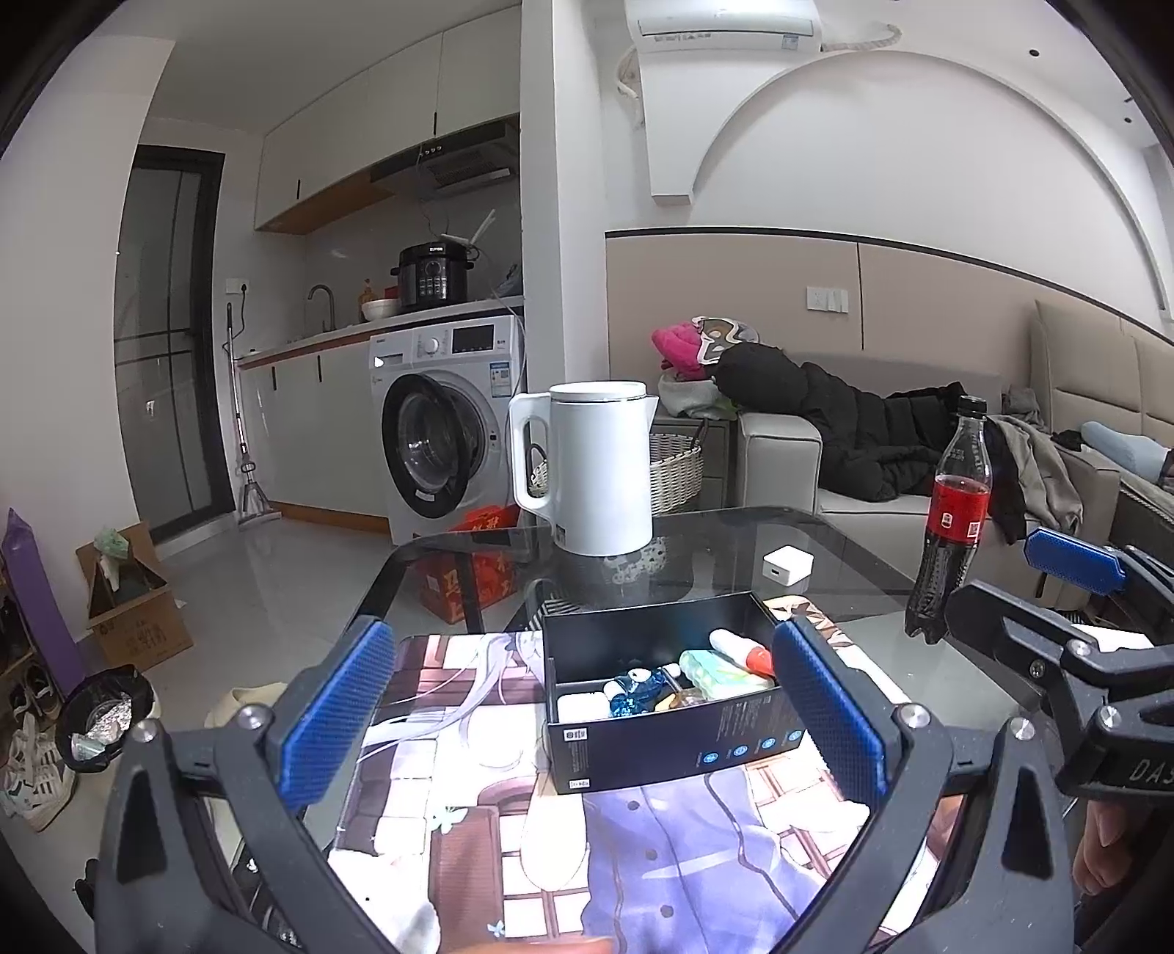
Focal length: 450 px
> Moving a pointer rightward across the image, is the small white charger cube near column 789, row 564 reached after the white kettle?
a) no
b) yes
b) yes
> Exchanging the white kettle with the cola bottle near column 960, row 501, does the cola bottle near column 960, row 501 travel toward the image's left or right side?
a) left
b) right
a) left
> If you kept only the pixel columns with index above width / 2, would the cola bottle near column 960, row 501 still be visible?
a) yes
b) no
a) yes
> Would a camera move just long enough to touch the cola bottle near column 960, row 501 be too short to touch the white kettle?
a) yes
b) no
a) yes
